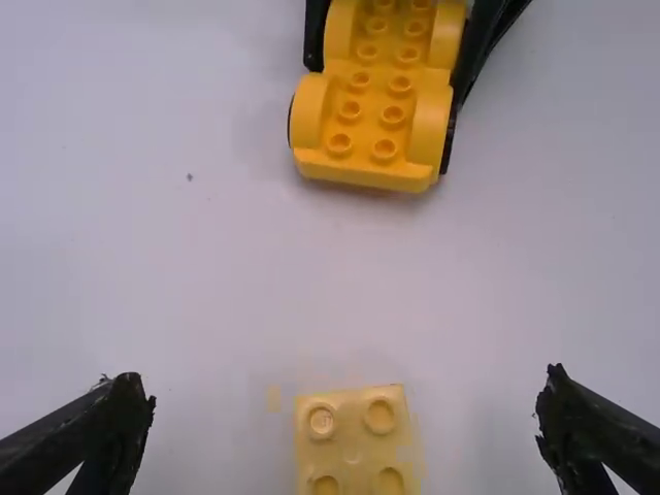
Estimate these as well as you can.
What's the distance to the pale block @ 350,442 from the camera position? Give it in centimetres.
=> Looks like 10.8 centimetres.
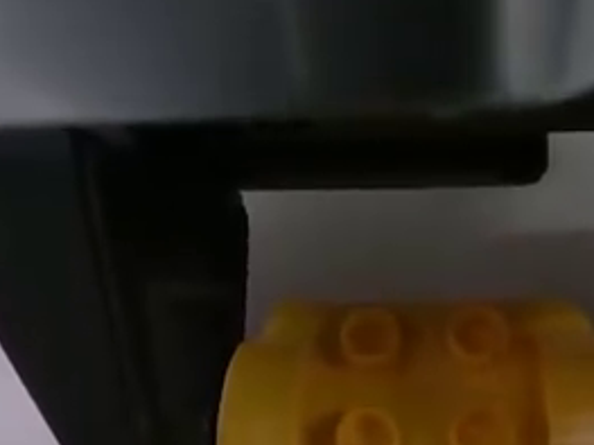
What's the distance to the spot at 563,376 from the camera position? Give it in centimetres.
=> Looks like 10.7 centimetres.
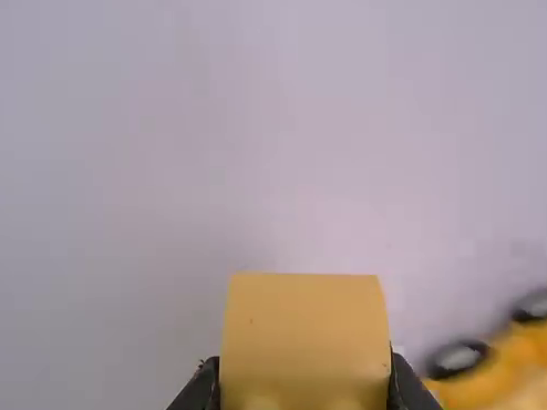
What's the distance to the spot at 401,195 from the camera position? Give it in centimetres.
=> Looks like 20.6 centimetres.
